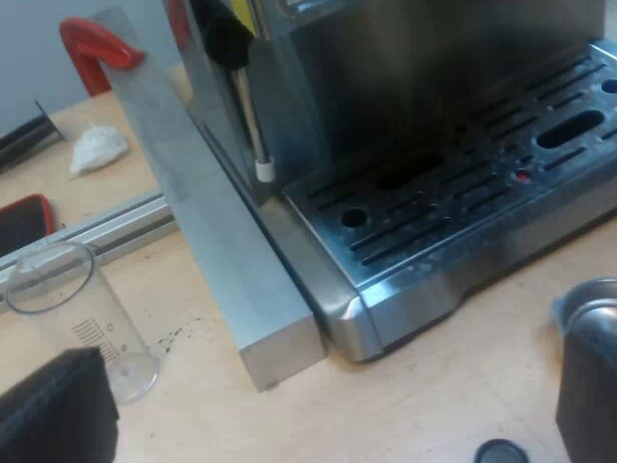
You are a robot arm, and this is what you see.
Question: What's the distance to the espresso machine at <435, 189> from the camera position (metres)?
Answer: about 0.416 metres

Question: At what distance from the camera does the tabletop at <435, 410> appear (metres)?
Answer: about 0.367 metres

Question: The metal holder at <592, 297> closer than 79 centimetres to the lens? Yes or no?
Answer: yes

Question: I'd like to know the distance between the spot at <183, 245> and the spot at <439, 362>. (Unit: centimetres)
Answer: about 23.6 centimetres

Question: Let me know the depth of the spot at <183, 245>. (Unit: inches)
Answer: about 20.1 inches

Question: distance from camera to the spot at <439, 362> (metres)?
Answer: about 0.388 metres

